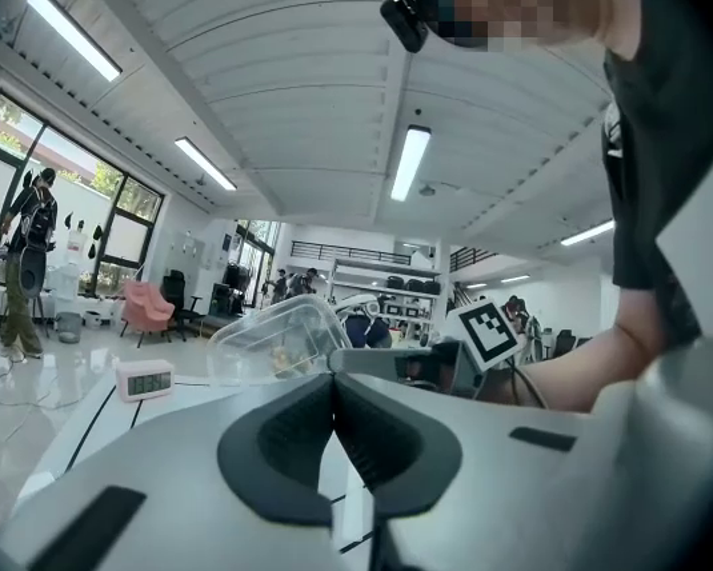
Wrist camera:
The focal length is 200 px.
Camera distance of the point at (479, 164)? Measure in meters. ~2.024m.
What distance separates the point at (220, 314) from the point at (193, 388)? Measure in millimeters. ~4264mm.
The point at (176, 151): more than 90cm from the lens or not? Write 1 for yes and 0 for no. 1
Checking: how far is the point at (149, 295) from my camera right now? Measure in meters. ~1.982m.
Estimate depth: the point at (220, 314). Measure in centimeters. ~380.5cm.
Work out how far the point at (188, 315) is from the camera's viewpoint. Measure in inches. ~106.5in.
